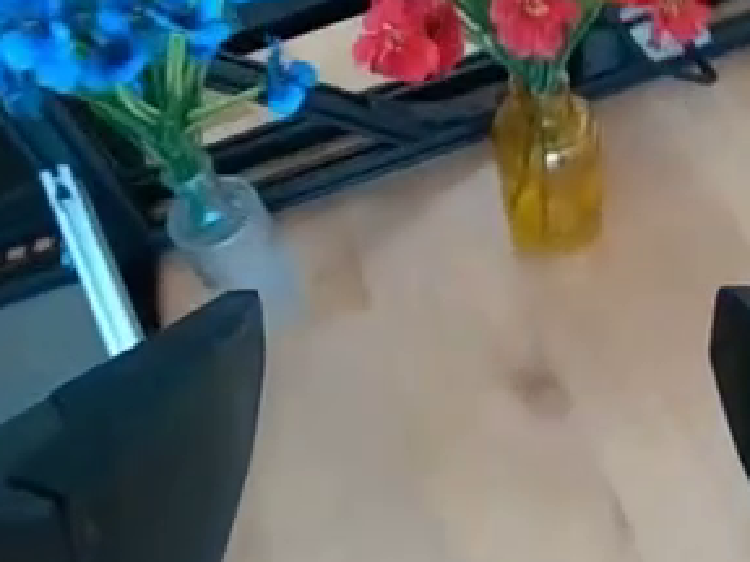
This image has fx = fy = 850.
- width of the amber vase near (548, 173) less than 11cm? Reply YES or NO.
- YES
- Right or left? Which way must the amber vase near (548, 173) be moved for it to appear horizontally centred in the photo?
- Left
